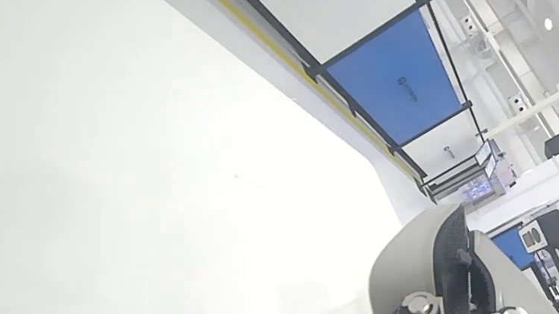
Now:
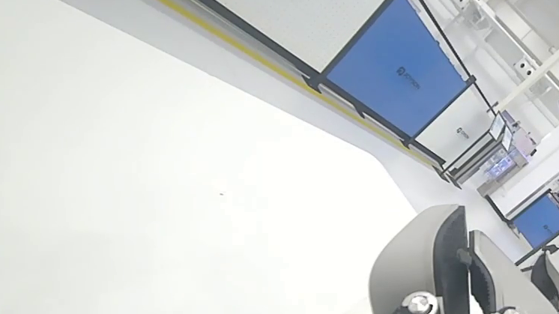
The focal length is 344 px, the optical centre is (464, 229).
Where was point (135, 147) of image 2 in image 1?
[170, 115]
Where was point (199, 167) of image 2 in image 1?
[222, 144]
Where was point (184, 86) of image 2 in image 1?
[217, 64]
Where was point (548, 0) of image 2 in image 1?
[550, 48]
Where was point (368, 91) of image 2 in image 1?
[364, 93]
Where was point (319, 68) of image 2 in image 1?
[321, 60]
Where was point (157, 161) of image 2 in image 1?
[188, 132]
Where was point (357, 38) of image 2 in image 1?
[365, 41]
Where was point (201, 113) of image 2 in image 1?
[228, 93]
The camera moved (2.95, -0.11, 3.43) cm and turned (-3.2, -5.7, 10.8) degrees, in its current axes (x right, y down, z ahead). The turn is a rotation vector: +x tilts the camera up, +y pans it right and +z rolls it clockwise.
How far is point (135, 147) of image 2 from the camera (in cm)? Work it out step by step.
Same point in image 1: (170, 115)
Lens distortion: too large to triangulate
Depth ≈ 26.3 cm
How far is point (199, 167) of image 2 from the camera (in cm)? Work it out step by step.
Same point in image 1: (222, 144)
Lens distortion: small
Without the rotation = (222, 144) rotated by (3.2, 5.7, -10.8) degrees = (255, 171)
Shift in x = 255 - 199 = 56 px
Pixels from centre = 255 - 464 = -209 px
Depth = (focal length × move right - pixels from centre × move ahead) / shift = (344 × 2.95 - (-209) × 3.43) / 56 = (1014.8 - (-716.87)) / 56 = 1731.67 / 56 = 30.9 cm
